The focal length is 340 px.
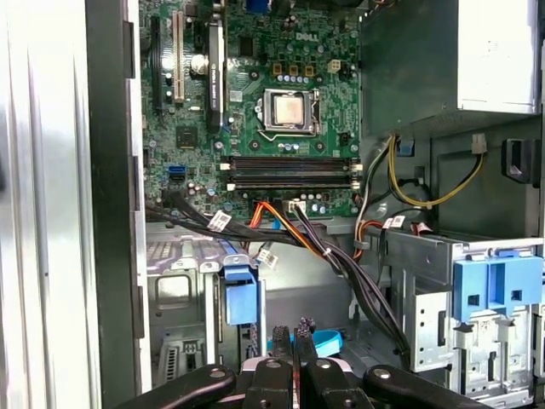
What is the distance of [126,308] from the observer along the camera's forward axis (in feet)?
0.63

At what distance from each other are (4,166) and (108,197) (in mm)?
215

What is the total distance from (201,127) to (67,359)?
0.28m

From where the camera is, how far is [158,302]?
1.185 feet

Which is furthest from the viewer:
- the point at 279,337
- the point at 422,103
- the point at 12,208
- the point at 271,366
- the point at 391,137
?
the point at 391,137

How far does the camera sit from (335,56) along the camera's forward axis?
1.263ft

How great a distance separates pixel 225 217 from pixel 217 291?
0.253ft

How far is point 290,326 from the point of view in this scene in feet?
1.33

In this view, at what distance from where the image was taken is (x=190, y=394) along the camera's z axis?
9.4 cm

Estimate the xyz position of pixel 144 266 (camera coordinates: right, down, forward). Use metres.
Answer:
(-0.077, 0.035, 0.200)

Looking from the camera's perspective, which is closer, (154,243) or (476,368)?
(476,368)

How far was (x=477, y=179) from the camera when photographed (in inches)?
14.26

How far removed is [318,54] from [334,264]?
0.23 metres

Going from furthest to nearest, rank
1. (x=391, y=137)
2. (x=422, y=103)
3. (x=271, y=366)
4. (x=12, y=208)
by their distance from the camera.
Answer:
(x=391, y=137) → (x=12, y=208) → (x=422, y=103) → (x=271, y=366)

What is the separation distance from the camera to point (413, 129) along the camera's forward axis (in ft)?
1.16

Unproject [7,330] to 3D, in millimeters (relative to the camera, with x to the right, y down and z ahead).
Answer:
(-261, 120, 328)

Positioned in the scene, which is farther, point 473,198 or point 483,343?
point 473,198

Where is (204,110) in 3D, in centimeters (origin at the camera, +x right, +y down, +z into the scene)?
(-7.1, -10.2, 35.0)

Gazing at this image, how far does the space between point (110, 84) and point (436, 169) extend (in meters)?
0.38

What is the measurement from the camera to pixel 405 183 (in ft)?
1.40

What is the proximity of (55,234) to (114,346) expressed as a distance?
20.0 centimetres

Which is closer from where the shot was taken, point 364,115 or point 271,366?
point 271,366

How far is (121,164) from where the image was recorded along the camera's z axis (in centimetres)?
18.9
